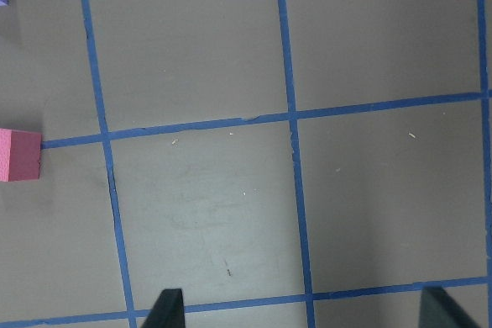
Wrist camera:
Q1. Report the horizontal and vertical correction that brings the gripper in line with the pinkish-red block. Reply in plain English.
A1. The in-plane displacement between the gripper axis and the pinkish-red block amounts to 0.319 meters to the left and 0.037 meters up.

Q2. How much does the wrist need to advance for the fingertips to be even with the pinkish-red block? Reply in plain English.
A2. Looking down the gripper's axis, the fingertips are behind the pinkish-red block by 0.310 meters.

